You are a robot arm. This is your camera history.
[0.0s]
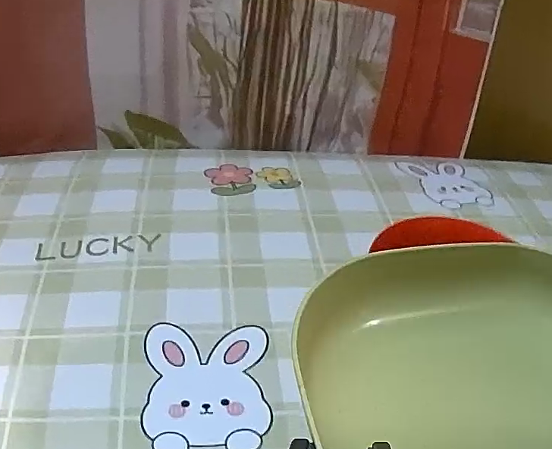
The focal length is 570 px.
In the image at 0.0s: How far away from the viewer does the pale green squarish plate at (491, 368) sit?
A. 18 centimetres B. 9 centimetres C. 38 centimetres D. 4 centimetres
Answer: A
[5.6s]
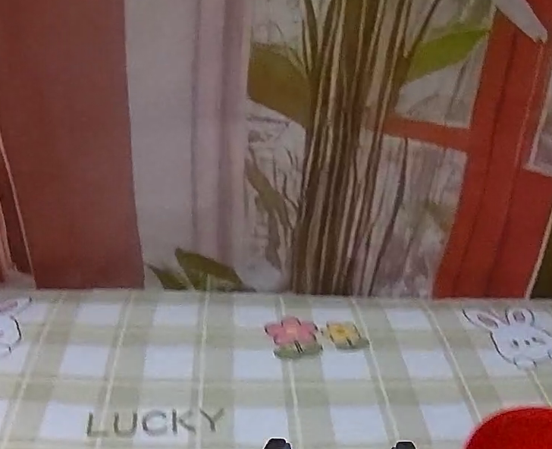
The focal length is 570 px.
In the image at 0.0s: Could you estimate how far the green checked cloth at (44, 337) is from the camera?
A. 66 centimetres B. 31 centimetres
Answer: B
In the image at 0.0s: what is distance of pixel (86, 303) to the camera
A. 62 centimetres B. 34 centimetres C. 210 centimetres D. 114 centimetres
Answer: B
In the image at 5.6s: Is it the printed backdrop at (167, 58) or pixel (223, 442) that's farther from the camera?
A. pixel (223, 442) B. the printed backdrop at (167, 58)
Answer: B
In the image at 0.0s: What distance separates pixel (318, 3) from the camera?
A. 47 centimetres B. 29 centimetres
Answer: A
